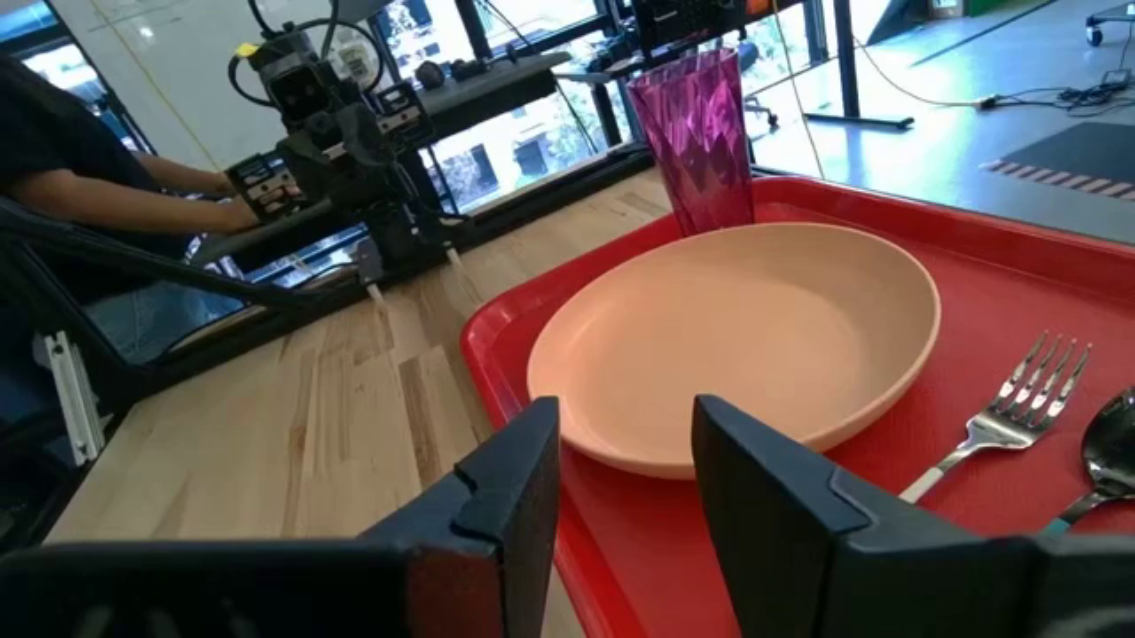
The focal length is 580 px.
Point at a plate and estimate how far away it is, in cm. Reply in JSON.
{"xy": [774, 316], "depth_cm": 40.6}
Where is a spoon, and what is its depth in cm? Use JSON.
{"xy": [1109, 436], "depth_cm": 23.6}
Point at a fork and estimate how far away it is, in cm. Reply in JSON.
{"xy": [1006, 427], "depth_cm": 27.1}
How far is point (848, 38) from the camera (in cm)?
292.3
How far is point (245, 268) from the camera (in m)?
1.09
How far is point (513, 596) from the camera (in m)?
0.06
